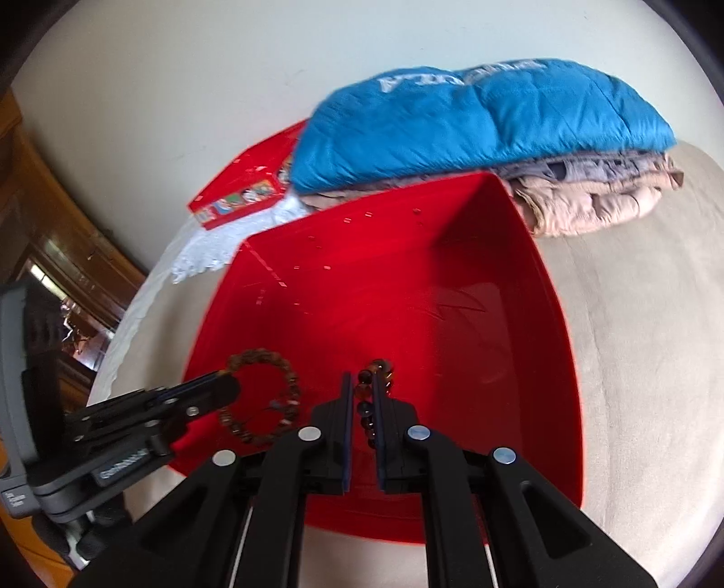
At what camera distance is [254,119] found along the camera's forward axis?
1.629ft

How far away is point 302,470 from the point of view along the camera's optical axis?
64 millimetres

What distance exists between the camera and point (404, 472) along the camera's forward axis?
0.213ft

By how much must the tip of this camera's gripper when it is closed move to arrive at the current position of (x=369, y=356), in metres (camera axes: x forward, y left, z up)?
(0.081, -0.005, 0.000)

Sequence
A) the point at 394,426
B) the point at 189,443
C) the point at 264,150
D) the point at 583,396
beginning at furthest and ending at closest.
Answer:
the point at 264,150 > the point at 189,443 > the point at 583,396 > the point at 394,426

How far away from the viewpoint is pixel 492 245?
21.6 cm

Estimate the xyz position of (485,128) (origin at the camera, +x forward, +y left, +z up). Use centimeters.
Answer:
(20.1, -11.5, 16.8)

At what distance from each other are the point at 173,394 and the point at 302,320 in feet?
0.487

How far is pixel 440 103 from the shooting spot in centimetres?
21.8

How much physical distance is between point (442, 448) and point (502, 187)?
174mm

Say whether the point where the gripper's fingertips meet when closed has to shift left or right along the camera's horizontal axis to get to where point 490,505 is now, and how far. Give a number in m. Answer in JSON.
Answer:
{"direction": "right", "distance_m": 0.034}

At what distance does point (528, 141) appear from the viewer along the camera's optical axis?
18.2 centimetres

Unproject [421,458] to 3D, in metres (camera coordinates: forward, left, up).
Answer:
(0.069, -0.017, -0.042)

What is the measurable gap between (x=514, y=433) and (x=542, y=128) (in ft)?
0.813

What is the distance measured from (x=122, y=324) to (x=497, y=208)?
2.591ft

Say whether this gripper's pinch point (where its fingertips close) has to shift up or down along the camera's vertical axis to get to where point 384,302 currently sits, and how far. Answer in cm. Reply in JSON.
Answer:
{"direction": "up", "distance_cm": 4.1}

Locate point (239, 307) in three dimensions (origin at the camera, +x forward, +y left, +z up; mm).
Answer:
(250, 118, 1)

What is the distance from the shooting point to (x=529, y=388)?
147 millimetres

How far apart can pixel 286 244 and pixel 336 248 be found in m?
0.052

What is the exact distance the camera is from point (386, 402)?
0.097 m

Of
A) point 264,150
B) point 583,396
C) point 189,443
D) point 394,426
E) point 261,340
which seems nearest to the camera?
point 394,426

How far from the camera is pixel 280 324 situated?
269mm

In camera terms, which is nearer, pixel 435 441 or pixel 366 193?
pixel 435 441

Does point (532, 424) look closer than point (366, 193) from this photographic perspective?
Yes

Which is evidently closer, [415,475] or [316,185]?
[415,475]

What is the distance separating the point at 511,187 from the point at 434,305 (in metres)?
0.142

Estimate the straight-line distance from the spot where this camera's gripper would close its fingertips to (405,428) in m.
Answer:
0.049
